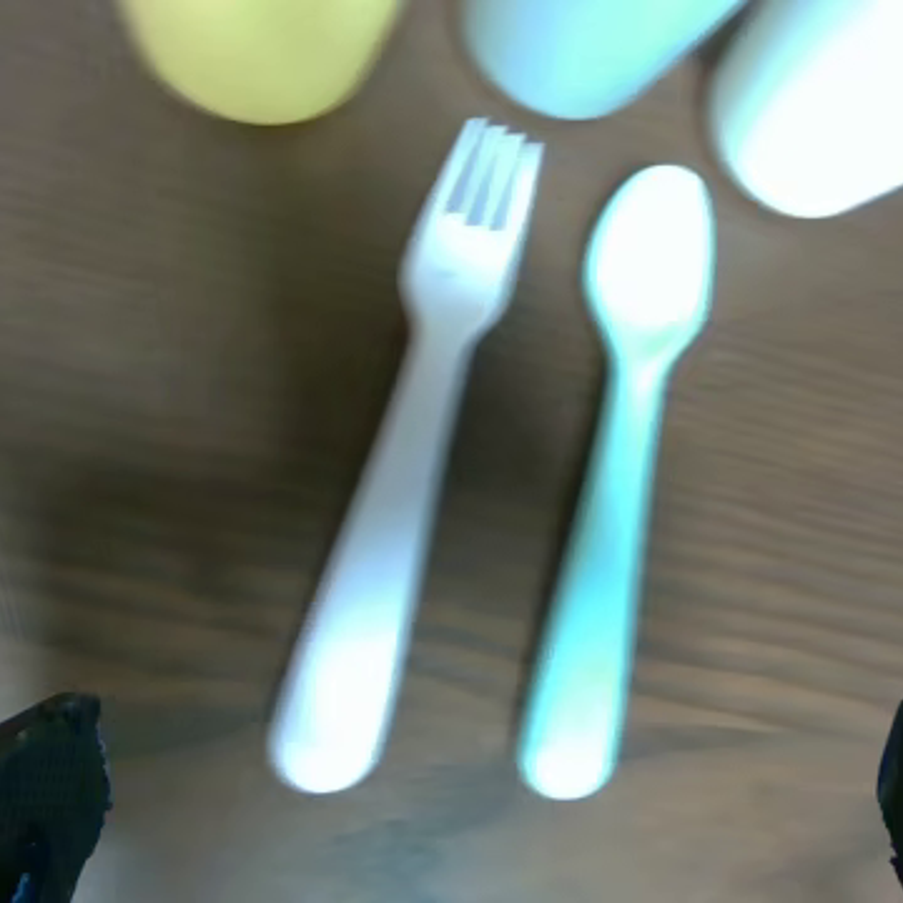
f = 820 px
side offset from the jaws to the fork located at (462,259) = left 4mm
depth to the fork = 202mm
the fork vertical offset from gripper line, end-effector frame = up 26mm
